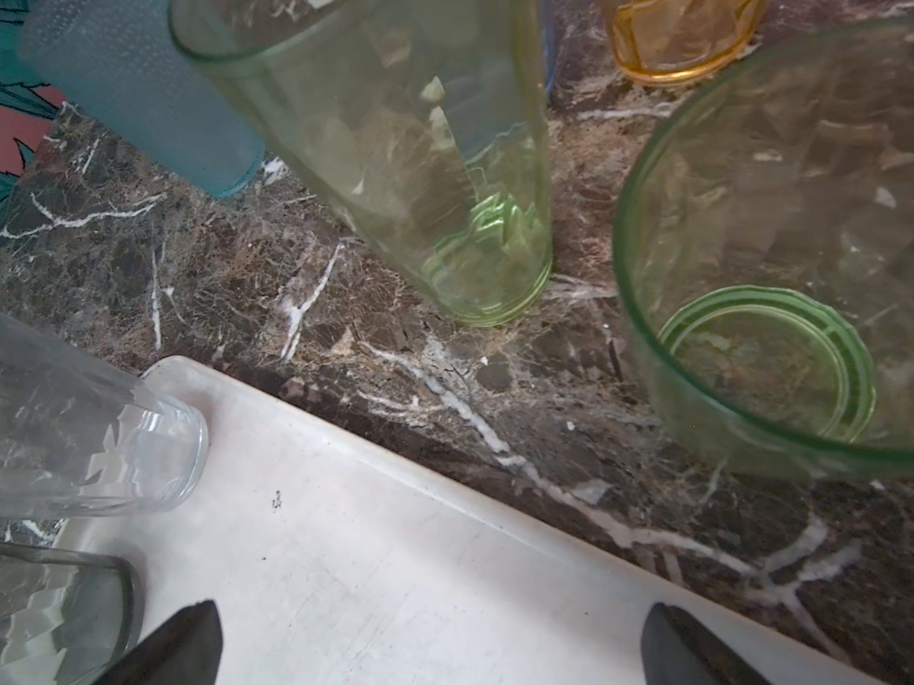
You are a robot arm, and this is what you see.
Using the camera on the wrist, should the hand be nudged up or down to point right at the short green tumbler located at 835,246?
Answer: up
What's the forward offset of the short green tumbler located at 835,246 from the fingertips along the tool axis?
Answer: around 7.0 centimeters
Should the TCP slide left or right to align with the short green tumbler located at 835,246?
Answer: right
